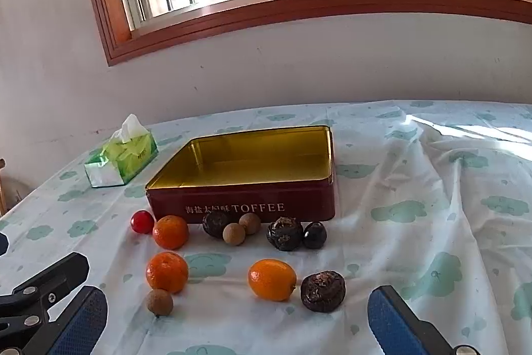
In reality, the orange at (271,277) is 4.0 cm wide.
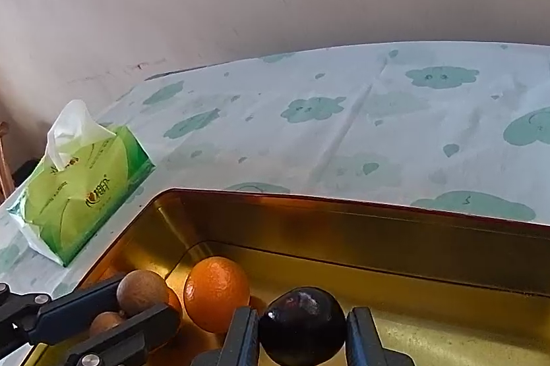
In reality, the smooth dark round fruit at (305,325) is 2.5 cm wide.
